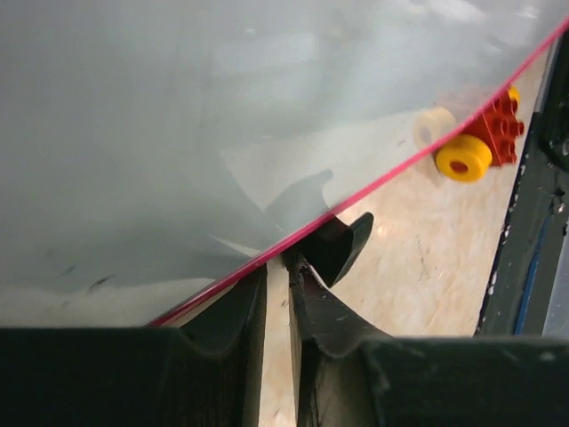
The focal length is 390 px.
The actual distance between point <316, 313> and point <381, 324> is close to 0.14 m.
Out of point <255, 129> and point <136, 301>, the one further from the camera is point <255, 129>.
The distance between the lens and point <403, 91> is 0.19 m.
From where the picture was taken, point <316, 313> is about 0.09 m away.
Point <381, 324> has a depth from the camera of 0.21 m.
Point <554, 285> has a depth from the camera of 0.37 m.
The z-distance from the camera to point <28, 284> is 0.10 m.
